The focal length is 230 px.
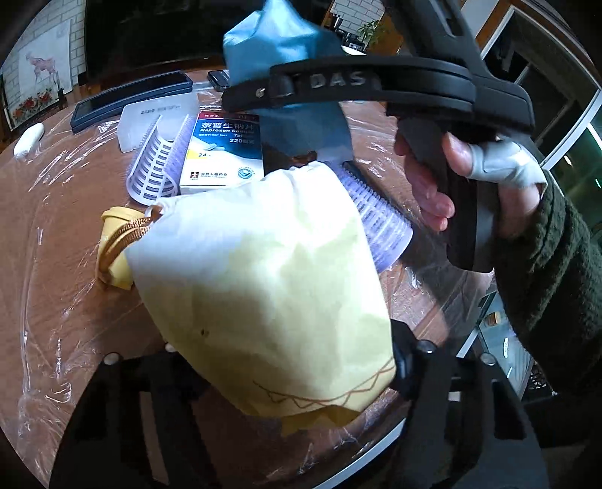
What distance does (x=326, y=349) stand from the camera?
0.067 m

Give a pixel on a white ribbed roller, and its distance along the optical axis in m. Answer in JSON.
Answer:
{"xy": [154, 169], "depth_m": 0.144}

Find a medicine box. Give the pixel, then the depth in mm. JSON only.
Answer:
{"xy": [222, 151], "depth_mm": 123}

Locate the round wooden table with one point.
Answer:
(57, 263)

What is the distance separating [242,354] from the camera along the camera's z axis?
6.6 centimetres

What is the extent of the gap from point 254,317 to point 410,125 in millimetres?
122

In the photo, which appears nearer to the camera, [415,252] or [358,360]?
[358,360]

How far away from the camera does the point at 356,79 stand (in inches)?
2.67

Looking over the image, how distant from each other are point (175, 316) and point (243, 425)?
8.1 cm

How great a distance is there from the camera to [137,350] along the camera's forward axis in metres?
0.098

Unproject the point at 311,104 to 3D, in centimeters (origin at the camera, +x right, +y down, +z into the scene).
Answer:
(0.7, -8.0, 11.3)

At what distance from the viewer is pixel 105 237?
0.297 feet

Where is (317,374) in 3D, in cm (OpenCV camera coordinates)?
(0.6, 4.0, 6.4)

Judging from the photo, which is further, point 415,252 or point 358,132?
point 358,132

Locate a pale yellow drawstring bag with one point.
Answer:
(263, 286)

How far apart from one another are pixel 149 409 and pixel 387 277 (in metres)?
0.189

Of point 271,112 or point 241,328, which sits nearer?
point 241,328

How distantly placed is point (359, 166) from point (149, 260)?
8.68 inches

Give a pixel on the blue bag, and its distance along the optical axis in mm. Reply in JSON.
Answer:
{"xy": [286, 56], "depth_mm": 93}

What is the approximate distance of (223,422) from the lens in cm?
9.4

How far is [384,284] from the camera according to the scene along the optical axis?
168 mm

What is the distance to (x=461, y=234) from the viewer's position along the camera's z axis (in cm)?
12.5
